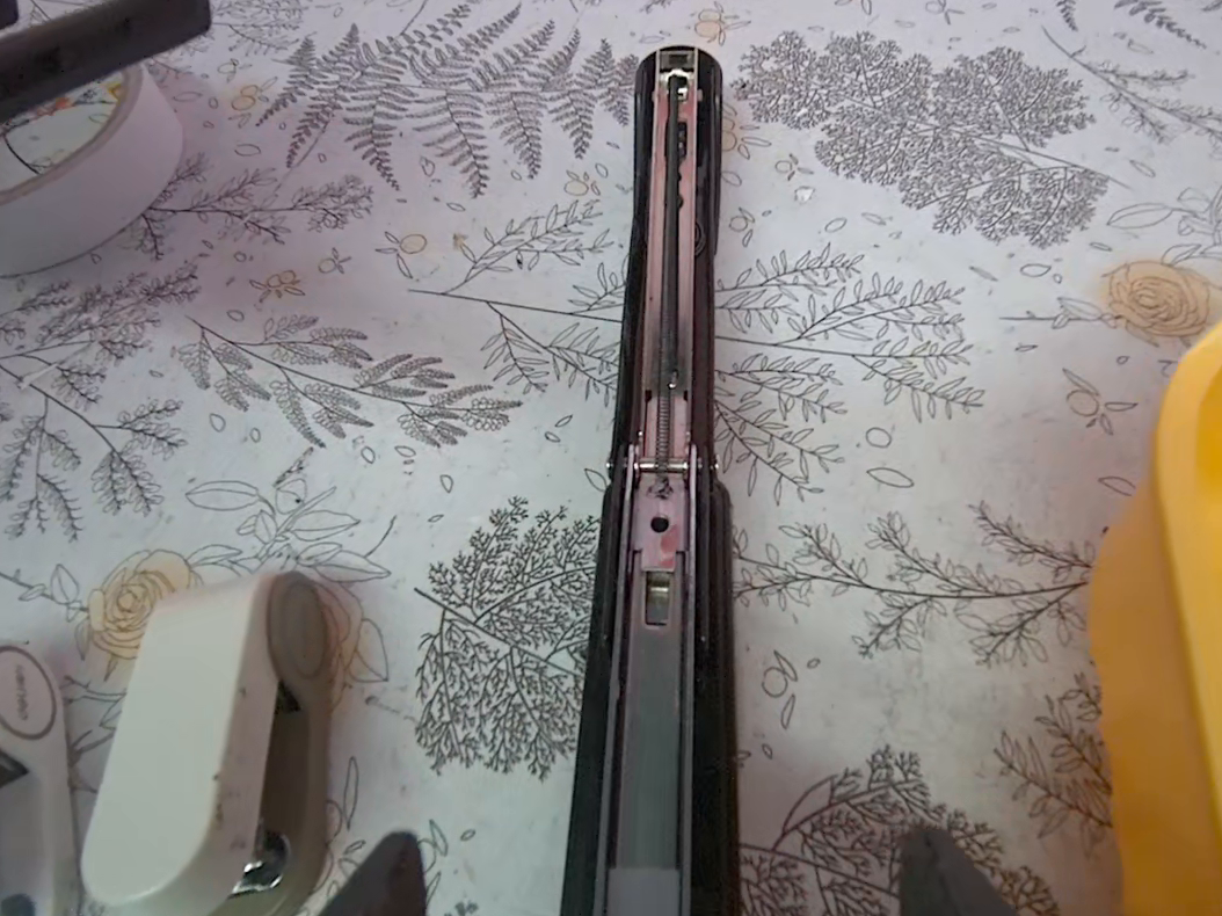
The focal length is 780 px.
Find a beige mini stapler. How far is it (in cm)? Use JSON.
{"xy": [202, 848], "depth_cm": 13.1}
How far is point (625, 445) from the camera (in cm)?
18.1
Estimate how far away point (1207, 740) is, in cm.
10.6
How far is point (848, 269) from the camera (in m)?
0.237
